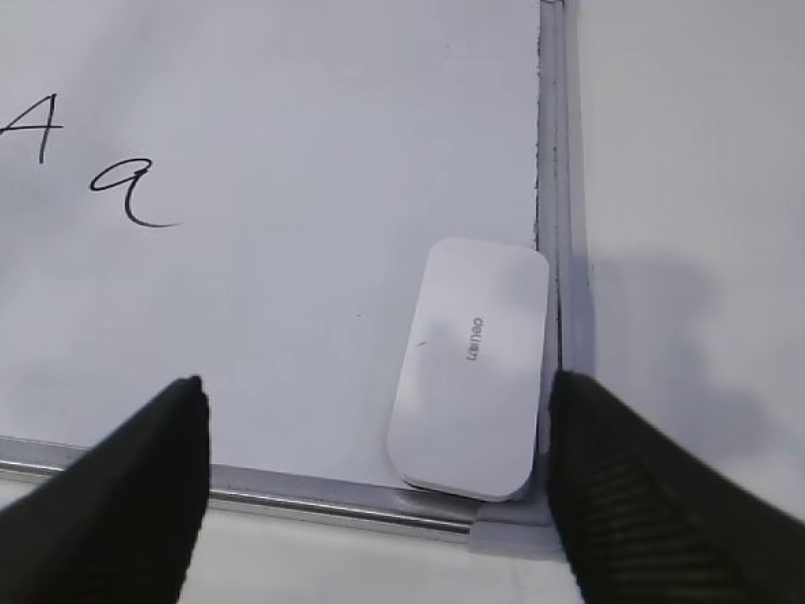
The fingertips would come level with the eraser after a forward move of sixteen centimetres.
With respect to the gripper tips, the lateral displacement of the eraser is five centimetres right.
